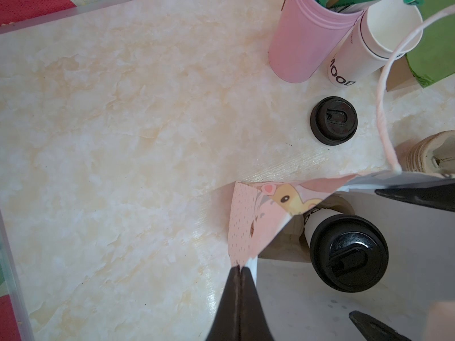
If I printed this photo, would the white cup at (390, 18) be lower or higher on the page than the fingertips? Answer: higher
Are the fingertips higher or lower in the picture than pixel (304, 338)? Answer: higher
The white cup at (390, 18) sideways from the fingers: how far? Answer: right by 22.6 centimeters
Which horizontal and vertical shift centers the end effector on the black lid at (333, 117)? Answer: right by 18.5 centimeters, up by 0.2 centimeters
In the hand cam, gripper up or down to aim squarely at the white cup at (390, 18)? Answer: up
